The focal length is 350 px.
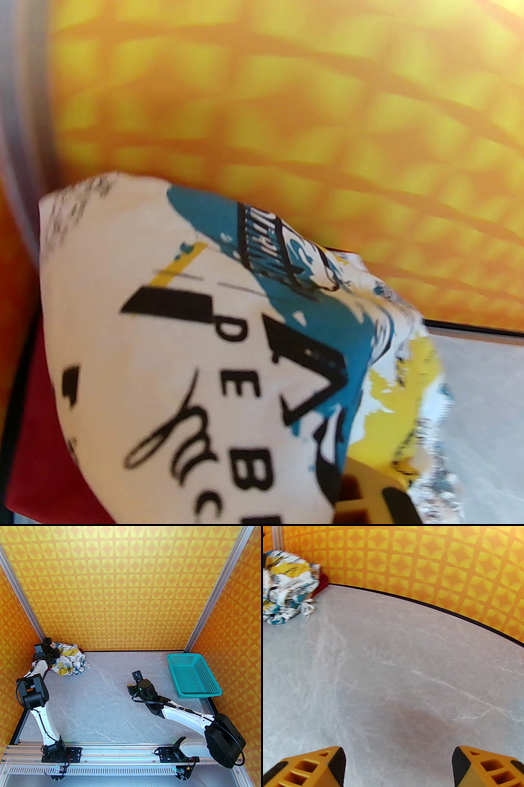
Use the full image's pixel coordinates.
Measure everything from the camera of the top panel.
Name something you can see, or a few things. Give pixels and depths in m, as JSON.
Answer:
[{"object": "dark red T-shirt", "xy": [37, 450], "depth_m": 0.177}]

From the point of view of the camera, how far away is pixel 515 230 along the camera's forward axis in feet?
0.759

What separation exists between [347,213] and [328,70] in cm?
10.8

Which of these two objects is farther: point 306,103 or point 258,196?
point 258,196

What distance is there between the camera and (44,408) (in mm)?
199

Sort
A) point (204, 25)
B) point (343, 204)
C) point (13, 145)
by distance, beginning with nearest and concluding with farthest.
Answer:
1. point (204, 25)
2. point (13, 145)
3. point (343, 204)

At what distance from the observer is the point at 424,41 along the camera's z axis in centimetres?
13.5

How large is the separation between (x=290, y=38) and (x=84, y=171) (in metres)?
0.167

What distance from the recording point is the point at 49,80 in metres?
0.156

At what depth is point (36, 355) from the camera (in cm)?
22.2

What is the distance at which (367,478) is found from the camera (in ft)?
0.202

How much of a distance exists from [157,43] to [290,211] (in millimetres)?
147

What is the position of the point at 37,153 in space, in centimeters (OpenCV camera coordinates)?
(-15.5, -7.6, 18.5)

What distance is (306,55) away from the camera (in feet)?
0.503

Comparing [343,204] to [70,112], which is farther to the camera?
[343,204]

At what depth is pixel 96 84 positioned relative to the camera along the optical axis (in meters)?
0.165

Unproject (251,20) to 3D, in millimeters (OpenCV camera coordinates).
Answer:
(-6, -122, 139)

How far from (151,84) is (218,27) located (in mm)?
52
